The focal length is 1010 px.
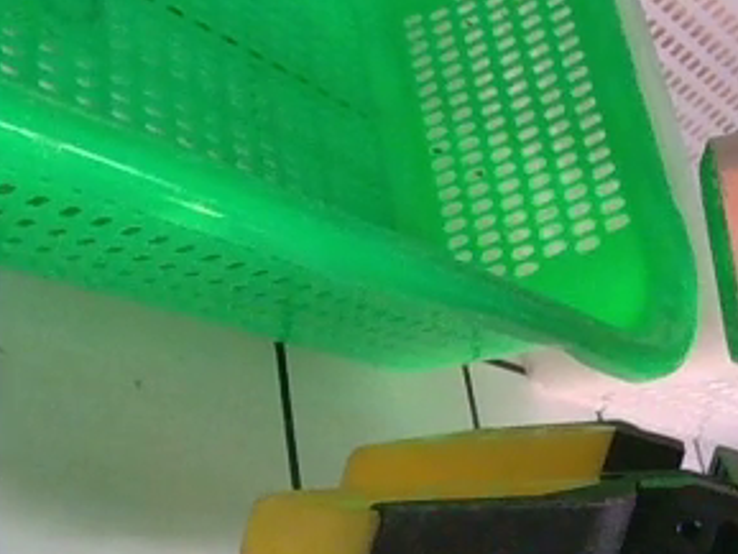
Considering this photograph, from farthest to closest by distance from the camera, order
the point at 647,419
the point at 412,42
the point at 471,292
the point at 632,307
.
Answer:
the point at 647,419, the point at 412,42, the point at 632,307, the point at 471,292

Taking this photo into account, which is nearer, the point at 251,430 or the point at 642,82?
the point at 251,430

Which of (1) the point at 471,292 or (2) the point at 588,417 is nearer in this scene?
(1) the point at 471,292

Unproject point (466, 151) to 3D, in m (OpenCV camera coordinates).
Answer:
(0.038, -0.048, 0.403)

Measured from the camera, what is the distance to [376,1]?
0.442m

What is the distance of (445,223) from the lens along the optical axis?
39.7 cm

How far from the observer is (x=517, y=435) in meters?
0.224

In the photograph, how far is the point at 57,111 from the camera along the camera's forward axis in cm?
16.2

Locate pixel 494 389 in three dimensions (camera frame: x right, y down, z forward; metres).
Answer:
(0.051, 0.046, 0.406)

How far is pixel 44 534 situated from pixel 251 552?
8.5 centimetres

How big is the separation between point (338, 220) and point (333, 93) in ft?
0.674

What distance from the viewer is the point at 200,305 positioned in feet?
0.920

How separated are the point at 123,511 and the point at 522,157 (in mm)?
209

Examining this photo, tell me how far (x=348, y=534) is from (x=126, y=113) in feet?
0.646

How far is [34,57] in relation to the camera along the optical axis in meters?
0.294

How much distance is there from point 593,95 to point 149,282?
19.6 centimetres

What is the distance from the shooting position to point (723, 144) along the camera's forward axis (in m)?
0.172

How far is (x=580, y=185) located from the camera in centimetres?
37.1

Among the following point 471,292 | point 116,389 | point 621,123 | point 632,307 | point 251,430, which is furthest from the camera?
point 621,123

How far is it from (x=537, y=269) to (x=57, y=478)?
0.629 feet

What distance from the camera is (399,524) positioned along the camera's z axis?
5.81 inches

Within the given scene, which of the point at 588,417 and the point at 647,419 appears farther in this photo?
the point at 647,419

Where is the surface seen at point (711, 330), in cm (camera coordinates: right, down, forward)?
(11.6, 1.8, 34.1)
